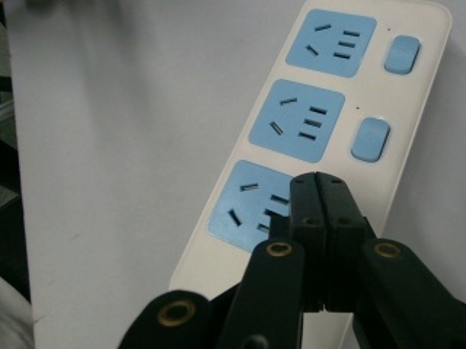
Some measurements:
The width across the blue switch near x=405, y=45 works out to 1.2 centimeters.
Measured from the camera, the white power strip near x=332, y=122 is 13.2 centimeters away.
